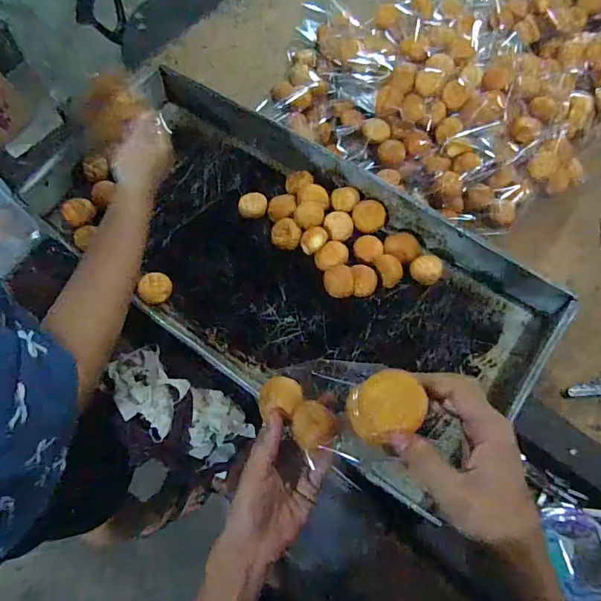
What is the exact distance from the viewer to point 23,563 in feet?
4.263

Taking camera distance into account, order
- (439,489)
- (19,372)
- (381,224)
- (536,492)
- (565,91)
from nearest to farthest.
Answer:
(439,489)
(19,372)
(536,492)
(381,224)
(565,91)

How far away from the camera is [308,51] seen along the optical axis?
969mm

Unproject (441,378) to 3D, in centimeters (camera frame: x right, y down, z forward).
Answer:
(10.7, 5.9, 35.1)

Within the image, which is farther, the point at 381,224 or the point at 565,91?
the point at 565,91

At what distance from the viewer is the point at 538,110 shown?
770mm

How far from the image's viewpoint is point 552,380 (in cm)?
68.9

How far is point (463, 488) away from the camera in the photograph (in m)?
0.330

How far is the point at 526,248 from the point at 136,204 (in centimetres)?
62.8

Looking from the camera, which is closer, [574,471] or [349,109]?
[574,471]

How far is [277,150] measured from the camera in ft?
2.632

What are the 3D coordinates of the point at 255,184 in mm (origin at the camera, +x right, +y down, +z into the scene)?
(-80, -207, 819)

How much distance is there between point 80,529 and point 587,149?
1.236m

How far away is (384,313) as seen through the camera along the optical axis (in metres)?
0.713

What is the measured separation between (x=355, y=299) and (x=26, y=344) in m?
0.445

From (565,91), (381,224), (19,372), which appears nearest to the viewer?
(19,372)

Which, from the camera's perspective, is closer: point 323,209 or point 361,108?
point 323,209

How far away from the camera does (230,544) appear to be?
43.5 centimetres

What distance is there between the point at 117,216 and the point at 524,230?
0.653m

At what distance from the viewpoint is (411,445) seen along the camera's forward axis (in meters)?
0.340

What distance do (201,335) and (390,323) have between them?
0.954ft

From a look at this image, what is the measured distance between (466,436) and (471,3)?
970 mm

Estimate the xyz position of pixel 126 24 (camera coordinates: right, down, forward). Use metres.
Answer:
(-0.603, -0.955, 1.593)
